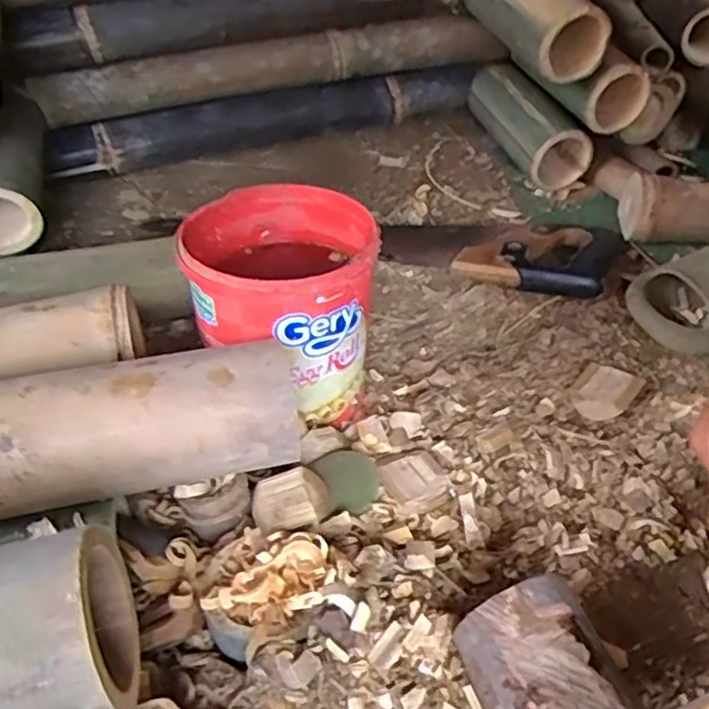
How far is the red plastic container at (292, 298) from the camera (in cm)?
54.0
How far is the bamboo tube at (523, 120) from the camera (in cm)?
83.5
